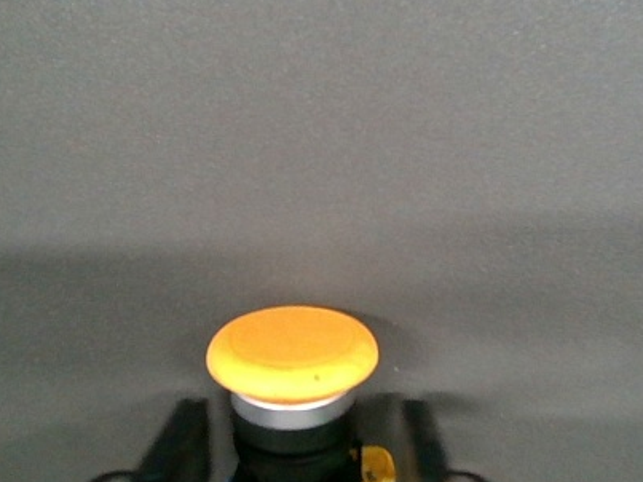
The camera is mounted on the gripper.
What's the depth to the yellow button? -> 14.1 centimeters
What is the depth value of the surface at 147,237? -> 15.8 centimeters
